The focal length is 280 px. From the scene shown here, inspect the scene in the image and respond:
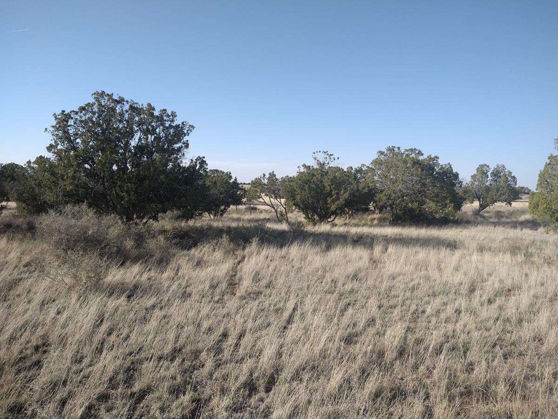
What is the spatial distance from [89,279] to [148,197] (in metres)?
5.40

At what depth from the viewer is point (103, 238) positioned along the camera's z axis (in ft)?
23.8

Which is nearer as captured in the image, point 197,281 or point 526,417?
point 526,417

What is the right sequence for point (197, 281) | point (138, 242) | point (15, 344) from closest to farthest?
point (15, 344)
point (197, 281)
point (138, 242)

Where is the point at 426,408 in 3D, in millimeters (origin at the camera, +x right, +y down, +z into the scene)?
(1471, 1987, 2836)

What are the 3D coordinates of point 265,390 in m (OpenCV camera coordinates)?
(-0.14, 1.92, 3.02)

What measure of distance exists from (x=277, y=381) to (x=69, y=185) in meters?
9.69

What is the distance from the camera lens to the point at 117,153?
9.69 metres

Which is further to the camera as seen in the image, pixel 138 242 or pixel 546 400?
pixel 138 242

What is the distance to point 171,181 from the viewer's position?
10000 millimetres

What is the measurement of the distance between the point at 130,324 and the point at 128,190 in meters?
6.58

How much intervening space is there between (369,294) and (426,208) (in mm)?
18936

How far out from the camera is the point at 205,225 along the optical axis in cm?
1303

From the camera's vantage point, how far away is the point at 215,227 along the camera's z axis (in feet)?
41.1

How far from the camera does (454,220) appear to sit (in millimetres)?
23109

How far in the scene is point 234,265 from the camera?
789 centimetres

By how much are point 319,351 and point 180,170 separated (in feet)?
30.6

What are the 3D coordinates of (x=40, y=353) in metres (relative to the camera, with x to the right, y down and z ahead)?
(-2.79, 1.68, 3.31)

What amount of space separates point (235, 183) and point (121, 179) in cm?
1579

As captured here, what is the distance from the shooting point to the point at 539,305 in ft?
17.7

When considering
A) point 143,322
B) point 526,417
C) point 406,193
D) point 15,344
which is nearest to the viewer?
point 526,417

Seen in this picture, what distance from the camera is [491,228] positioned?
20.0 metres

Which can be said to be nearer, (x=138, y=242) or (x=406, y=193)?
(x=138, y=242)
